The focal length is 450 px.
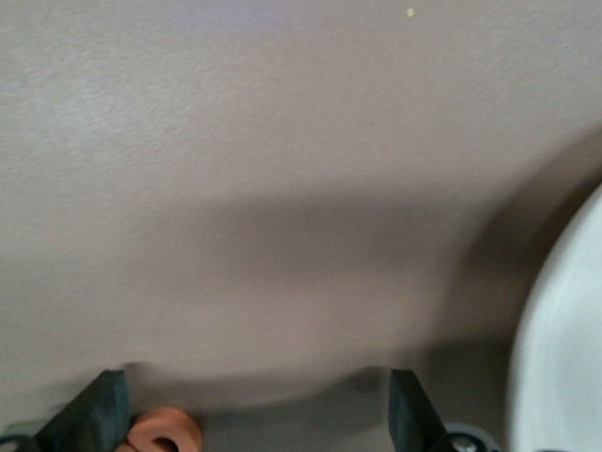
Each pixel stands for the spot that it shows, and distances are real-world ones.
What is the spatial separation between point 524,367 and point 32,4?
0.179 meters

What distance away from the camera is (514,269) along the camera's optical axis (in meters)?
0.149

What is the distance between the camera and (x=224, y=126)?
0.140 m

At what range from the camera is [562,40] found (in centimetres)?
14.1

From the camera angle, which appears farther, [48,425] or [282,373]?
[282,373]

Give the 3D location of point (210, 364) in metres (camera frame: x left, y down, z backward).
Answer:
(0.030, 0.046, -0.149)

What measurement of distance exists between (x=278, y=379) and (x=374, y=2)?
12.4 cm

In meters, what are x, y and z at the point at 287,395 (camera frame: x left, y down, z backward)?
(0.005, 0.057, -0.152)

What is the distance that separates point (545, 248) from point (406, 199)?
4.9 cm

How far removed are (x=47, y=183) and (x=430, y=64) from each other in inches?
4.97

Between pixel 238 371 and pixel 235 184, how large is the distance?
0.202ft

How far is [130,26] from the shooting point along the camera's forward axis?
135mm

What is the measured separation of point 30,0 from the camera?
0.133 metres

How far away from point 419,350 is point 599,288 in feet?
0.196

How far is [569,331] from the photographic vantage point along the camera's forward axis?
146 mm

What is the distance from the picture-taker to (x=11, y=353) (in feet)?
0.478

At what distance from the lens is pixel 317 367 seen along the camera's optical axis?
0.495ft

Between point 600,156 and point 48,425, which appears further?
point 600,156

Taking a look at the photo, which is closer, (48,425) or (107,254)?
(48,425)

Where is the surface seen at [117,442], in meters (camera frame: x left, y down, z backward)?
(0.058, 0.068, -0.141)

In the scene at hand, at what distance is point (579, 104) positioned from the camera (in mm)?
144
